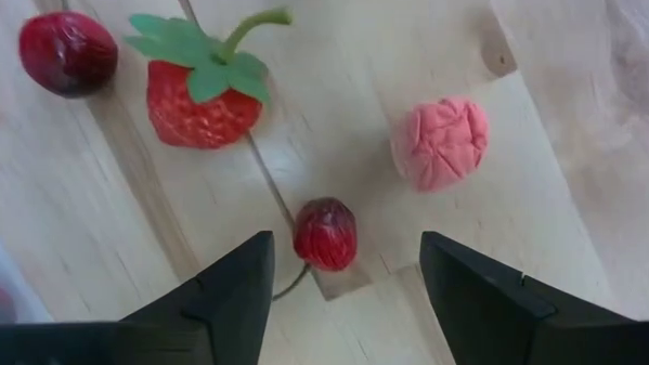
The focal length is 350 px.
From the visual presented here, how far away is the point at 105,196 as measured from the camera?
0.120m

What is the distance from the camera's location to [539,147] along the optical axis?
0.112 meters

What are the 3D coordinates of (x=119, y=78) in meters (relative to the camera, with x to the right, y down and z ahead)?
(-0.068, -0.034, 0.116)

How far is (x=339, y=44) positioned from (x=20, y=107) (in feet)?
0.362

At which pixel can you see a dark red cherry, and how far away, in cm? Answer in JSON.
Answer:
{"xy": [325, 233], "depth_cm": 10.6}

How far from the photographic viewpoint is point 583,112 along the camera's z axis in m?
0.111

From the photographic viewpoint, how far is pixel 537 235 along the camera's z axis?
0.115m

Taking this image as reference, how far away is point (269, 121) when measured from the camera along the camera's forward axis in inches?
4.52

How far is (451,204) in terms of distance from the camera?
0.115 m

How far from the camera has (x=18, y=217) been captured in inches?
4.83

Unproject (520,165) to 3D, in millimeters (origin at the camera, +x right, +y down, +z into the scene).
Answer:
(63, -6, 113)

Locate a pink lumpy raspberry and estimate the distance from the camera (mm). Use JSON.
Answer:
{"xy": [441, 141], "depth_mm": 91}

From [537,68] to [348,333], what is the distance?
107 millimetres

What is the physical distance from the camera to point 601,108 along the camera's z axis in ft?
0.362

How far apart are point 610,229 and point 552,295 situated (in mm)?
70

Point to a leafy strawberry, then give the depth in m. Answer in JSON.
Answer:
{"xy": [200, 95], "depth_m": 0.083}

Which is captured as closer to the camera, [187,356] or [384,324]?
[187,356]

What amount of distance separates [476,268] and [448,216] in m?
0.039
